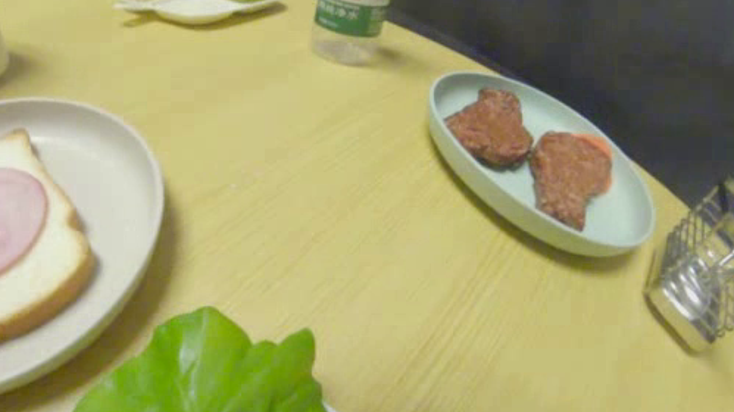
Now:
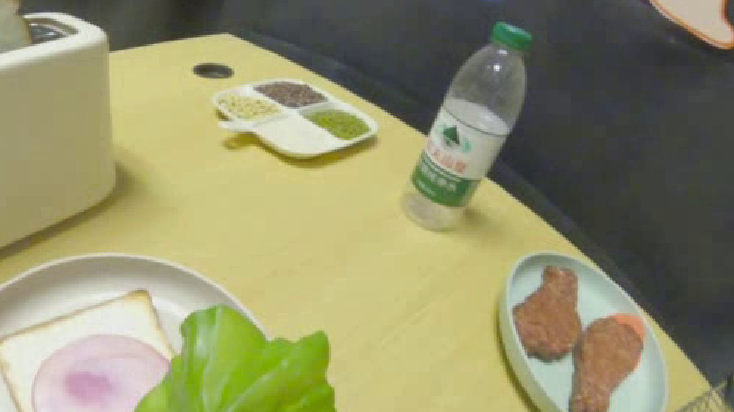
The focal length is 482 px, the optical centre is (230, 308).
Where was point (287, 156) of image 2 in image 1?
[188, 23]
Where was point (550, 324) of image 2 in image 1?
[493, 132]
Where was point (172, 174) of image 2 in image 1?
[72, 53]
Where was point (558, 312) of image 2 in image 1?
[501, 124]
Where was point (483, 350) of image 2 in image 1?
[423, 164]
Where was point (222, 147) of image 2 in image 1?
[122, 27]
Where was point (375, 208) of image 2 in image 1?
[284, 54]
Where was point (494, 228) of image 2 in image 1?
[419, 65]
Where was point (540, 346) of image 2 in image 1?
[484, 149]
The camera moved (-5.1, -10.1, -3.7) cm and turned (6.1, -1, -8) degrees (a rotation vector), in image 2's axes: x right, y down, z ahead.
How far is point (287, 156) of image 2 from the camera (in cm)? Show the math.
Same point in image 1: (188, 23)
Lens distortion: too large to triangulate
Estimated depth: about 47.1 cm
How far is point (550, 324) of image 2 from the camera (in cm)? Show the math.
Same point in image 1: (493, 132)
Lens distortion: too large to triangulate
Estimated depth: about 34.1 cm
